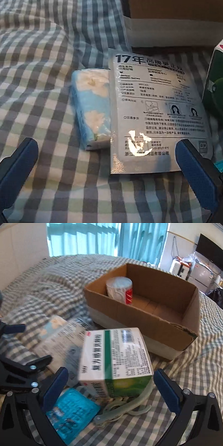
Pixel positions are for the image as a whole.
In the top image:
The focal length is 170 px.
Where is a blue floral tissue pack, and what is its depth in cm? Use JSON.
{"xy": [92, 107], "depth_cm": 13.5}
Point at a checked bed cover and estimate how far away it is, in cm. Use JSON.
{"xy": [17, 36], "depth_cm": 20.3}
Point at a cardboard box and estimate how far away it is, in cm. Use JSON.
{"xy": [195, 0], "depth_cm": 13.0}
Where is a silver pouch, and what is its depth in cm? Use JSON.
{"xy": [157, 113], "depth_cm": 14.2}
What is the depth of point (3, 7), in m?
0.249
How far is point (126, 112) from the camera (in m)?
0.137
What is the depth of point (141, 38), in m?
0.189
